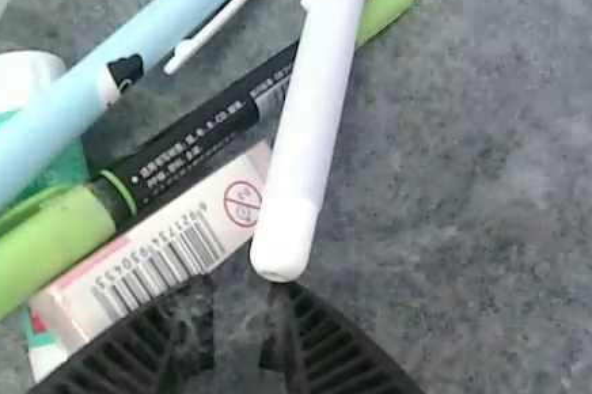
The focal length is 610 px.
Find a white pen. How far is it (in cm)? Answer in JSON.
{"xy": [321, 105], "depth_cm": 13.3}
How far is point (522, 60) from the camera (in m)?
0.166
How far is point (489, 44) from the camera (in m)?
0.165
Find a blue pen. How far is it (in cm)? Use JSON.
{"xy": [44, 143], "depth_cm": 12.5}
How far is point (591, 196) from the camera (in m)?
0.162
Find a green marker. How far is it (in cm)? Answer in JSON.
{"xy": [15, 266], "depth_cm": 12.0}
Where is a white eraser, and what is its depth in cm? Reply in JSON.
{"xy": [159, 266], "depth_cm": 12.6}
